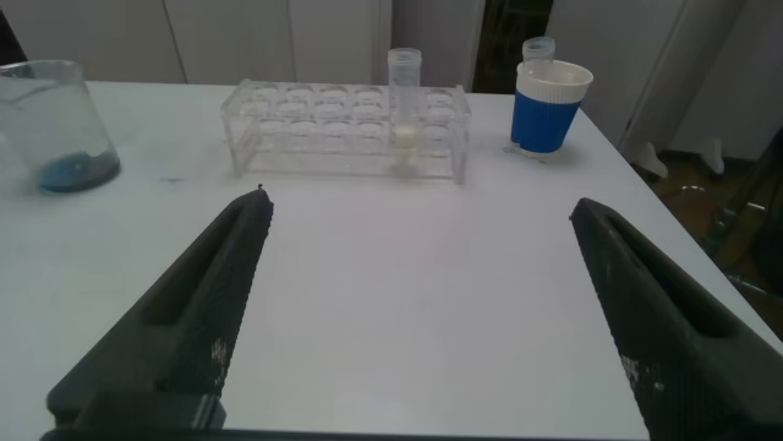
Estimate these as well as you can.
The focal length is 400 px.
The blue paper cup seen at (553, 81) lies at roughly 43.2 centimetres from the camera.
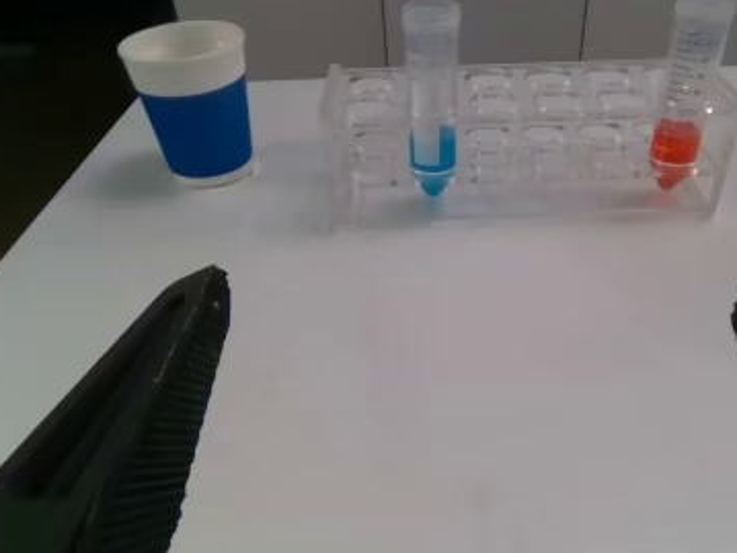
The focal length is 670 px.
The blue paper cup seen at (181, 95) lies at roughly 41.0 centimetres from the camera.
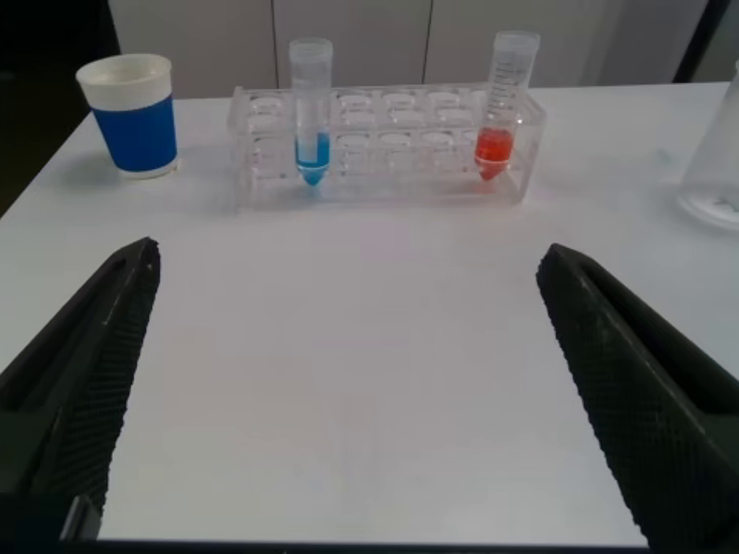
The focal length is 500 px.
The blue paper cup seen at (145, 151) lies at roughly 44.1 centimetres from the camera.
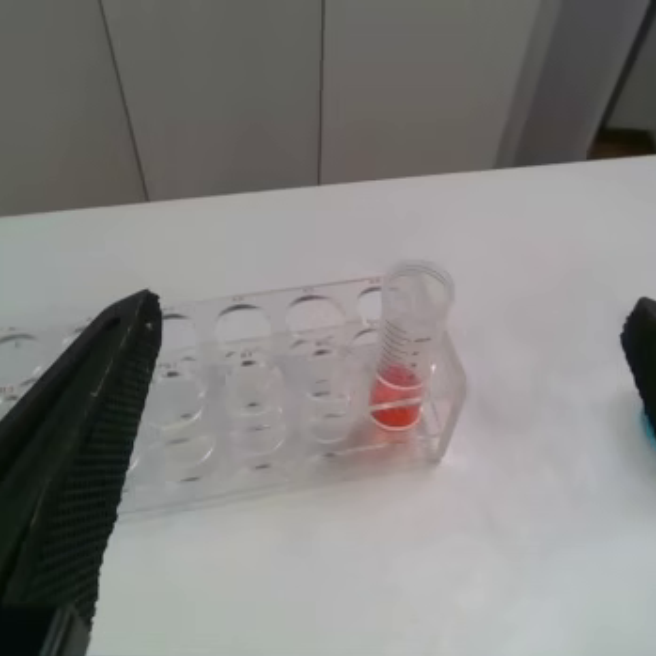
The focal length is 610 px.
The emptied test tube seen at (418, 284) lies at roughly 25.5 centimetres from the camera.
